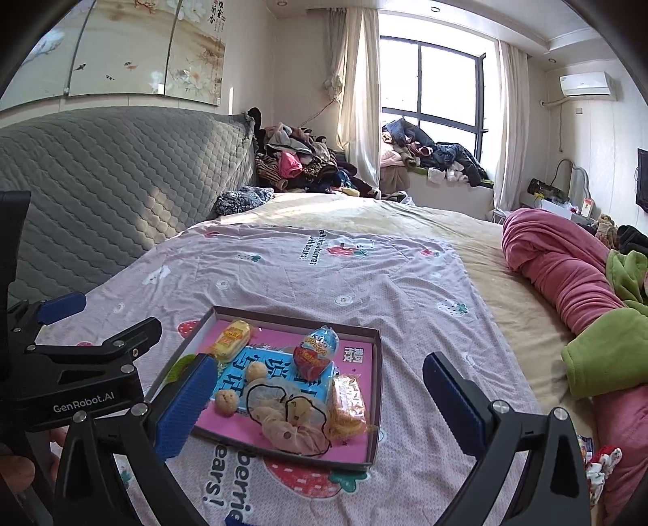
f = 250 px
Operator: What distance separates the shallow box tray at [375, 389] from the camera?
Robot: about 31.9 centimetres
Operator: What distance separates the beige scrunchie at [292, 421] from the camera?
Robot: about 24.9 centimetres
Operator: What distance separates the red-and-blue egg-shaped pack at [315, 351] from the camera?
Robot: about 33.3 centimetres
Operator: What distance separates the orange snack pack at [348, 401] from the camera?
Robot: about 27.6 centimetres
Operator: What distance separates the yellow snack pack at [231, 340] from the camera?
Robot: about 36.9 centimetres
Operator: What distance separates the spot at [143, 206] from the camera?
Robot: about 71.5 centimetres
